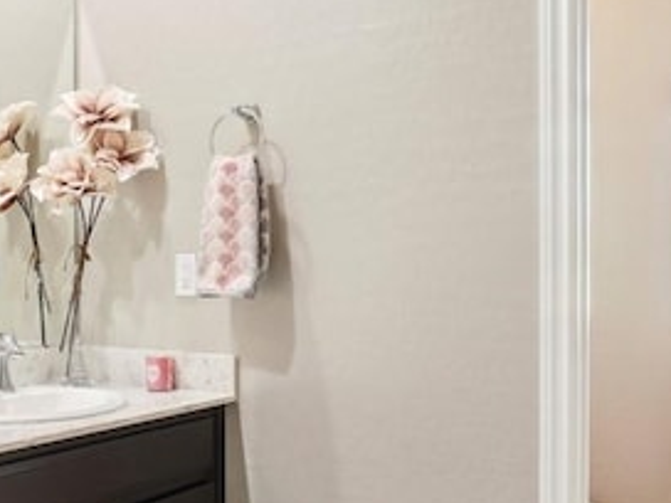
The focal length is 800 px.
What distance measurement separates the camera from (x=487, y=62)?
1942 mm

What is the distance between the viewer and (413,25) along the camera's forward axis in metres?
2.02

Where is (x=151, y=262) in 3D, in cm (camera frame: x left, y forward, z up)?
(55, 232, -3)

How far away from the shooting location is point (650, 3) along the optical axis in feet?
11.3

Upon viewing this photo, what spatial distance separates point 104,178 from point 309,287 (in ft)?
2.16

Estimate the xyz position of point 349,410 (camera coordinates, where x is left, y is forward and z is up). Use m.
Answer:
(-0.03, 2.05, -0.41)

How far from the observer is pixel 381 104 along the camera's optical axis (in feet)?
6.69

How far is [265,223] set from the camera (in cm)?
211

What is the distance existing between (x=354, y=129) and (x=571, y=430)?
86 centimetres

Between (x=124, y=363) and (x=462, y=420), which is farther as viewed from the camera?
(x=124, y=363)

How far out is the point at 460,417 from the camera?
193cm

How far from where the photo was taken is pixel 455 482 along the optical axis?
1927 mm

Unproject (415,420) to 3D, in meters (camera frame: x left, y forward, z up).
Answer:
(-0.18, 1.97, -0.41)

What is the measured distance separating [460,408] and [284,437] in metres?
0.48

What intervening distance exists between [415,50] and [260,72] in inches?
16.7

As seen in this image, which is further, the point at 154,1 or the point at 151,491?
the point at 154,1

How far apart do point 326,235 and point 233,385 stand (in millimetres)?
489

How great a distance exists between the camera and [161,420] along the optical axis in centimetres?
190

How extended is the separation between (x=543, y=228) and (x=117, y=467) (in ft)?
3.55

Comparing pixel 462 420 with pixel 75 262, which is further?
pixel 75 262

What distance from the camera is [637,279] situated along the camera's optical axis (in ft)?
11.2
